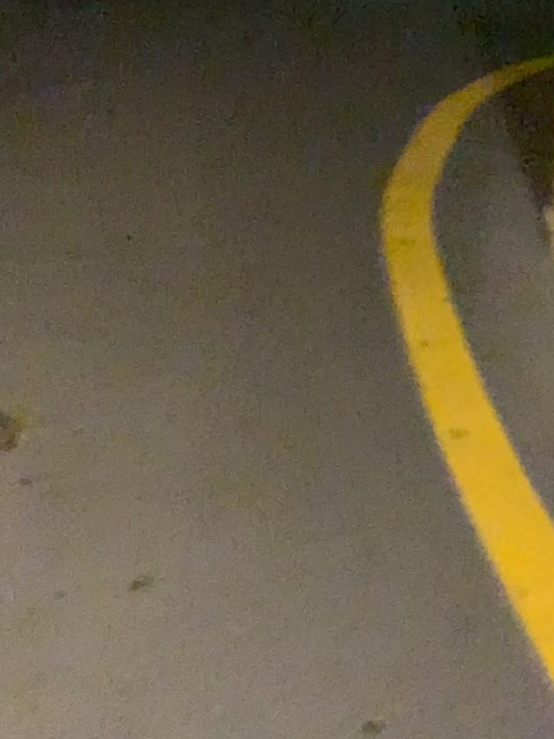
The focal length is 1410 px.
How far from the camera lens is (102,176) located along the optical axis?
190 inches

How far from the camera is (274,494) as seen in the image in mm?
2917

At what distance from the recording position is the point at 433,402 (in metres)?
3.31

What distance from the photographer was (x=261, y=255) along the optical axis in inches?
164

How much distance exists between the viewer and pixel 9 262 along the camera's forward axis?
412cm

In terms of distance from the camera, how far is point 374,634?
2.48 metres

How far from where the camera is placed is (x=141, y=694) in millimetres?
2319

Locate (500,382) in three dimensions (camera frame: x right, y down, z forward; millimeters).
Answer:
(539, 30, 3409)

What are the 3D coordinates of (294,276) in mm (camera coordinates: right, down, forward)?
(51, -267, 4027)

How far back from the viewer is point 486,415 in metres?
3.25

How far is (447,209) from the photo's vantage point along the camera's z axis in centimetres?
454
